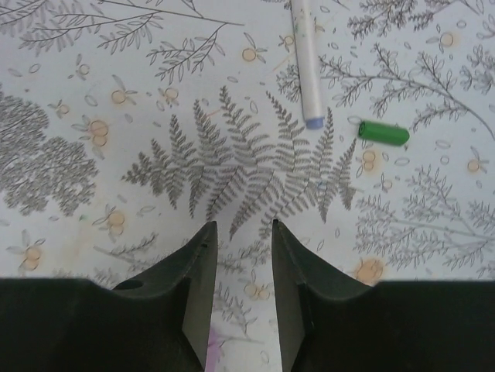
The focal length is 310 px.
**left/right distance from the fingertips to the green pen cap at (x=379, y=132)
No need to be exact.**
Right by 9 cm

**left/right distance from the fingertips to the slim white pen at (x=305, y=34)
No need to be exact.**
Right by 4 cm

**In the direction the gripper is pointing, how far off is the slim white pen at (x=305, y=34)? No need to be exact.**
12 cm

**How far to go forward till I'm level with the green pen cap at (x=379, y=132)? No need to be exact.**
8 cm

